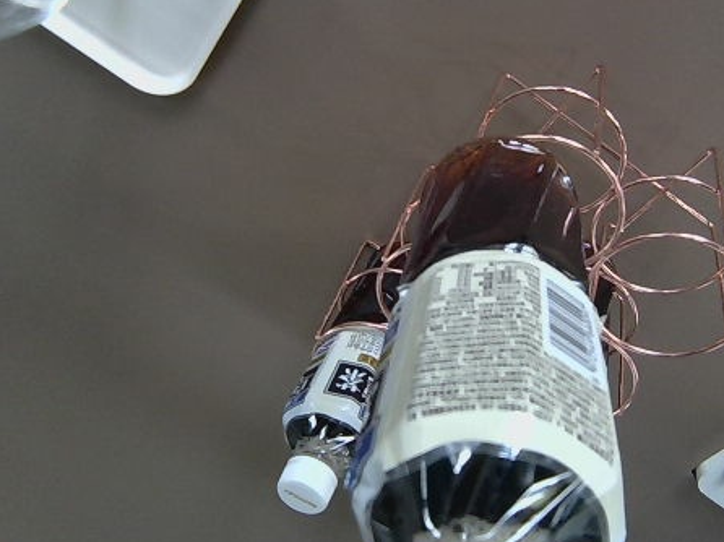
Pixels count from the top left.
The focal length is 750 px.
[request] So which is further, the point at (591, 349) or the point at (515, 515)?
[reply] The point at (591, 349)
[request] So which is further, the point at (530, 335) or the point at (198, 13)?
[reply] The point at (198, 13)
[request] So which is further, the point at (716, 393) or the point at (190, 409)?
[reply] The point at (190, 409)
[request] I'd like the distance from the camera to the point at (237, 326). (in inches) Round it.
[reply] About 26 inches
